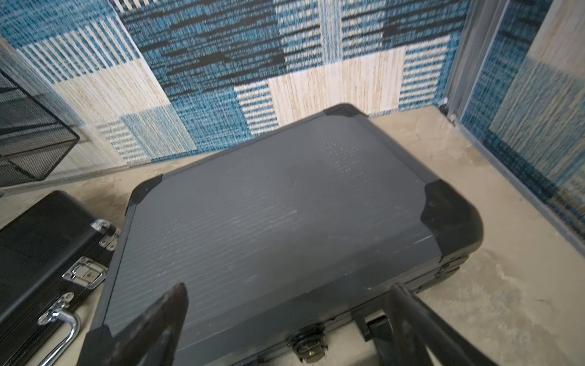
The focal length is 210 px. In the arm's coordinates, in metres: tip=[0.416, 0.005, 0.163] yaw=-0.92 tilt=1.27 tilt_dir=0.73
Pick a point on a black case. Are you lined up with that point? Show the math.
Black case: at (289, 226)
Where the gripper would land, going straight down: (318, 343)
Error right in the picture ≈ -0.011 m
Error up in the picture ≈ 0.069 m
Picture right, in the arm's axes = (cos(yaw), sin(yaw)) = (cos(-0.92), sin(-0.92)) = (0.606, -0.796)
Picture up, in the arm's axes = (-sin(yaw), cos(yaw)) = (0.796, 0.606)
Move = error right × picture right + error up × picture up = -0.011 × (0.606, -0.796) + 0.069 × (0.796, 0.606) = (0.048, 0.051) m
New position = tip + move = (0.416, 0.005) + (0.048, 0.051) = (0.464, 0.056) m
Distance to move = √(0.048² + 0.051²) = 0.070 m
Lined up (within 0.02 m)? 0.070 ≥ 0.02, so no
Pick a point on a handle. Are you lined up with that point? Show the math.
Handle: at (55, 313)
Where the gripper would land, going straight down: (318, 343)
Error right in the picture ≈ -0.324 m
Error up in the picture ≈ 0.040 m
Picture right, in the arm's axes = (cos(yaw), sin(yaw)) = (cos(-0.92), sin(-0.92)) = (0.606, -0.796)
Picture up, in the arm's axes = (-sin(yaw), cos(yaw)) = (0.796, 0.606)
Move = error right × picture right + error up × picture up = -0.324 × (0.606, -0.796) + 0.040 × (0.796, 0.606) = (-0.165, 0.282) m
New position = tip + move = (0.416, 0.005) + (-0.165, 0.282) = (0.251, 0.287) m
Distance to move = √((-0.165)² + 0.282²) = 0.327 m
Lined up (within 0.02 m)? 0.327 ≥ 0.02, so no
